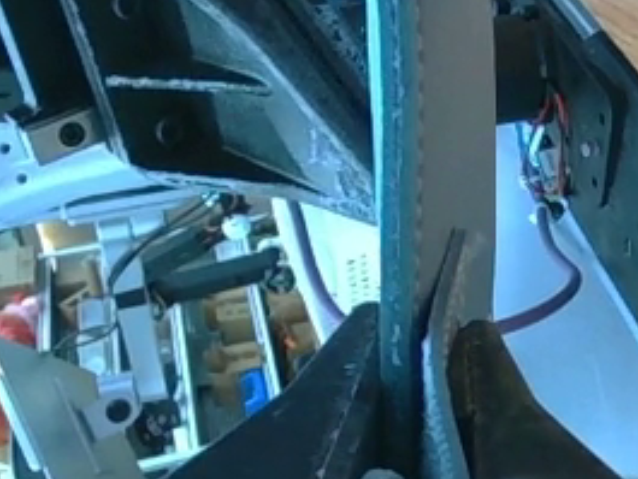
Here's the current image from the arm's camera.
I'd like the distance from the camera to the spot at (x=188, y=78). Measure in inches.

approximately 8.7 in

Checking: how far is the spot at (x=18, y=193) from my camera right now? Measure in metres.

approximately 0.570 m

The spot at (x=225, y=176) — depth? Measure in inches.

approximately 9.1 in

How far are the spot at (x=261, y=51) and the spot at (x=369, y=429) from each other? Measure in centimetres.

approximately 11.0 cm

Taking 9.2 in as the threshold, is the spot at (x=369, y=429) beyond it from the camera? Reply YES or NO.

NO

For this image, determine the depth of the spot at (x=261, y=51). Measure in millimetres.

approximately 199 mm

